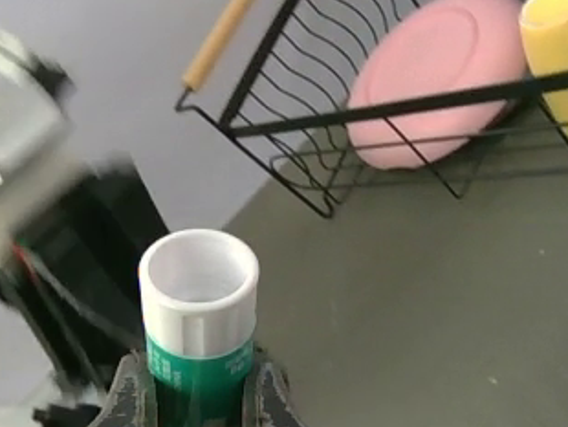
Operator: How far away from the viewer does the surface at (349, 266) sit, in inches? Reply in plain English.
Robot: Depth: 27.0 in.
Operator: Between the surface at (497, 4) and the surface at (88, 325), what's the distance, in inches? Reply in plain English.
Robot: I get 20.2 in.
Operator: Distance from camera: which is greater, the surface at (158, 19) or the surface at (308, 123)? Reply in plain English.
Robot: The surface at (158, 19), I'd say.
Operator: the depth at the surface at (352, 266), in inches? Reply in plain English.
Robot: Approximately 26.9 in.
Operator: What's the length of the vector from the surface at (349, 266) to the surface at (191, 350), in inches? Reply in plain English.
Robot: It's about 22.7 in.
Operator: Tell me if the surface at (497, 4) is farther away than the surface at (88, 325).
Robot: Yes
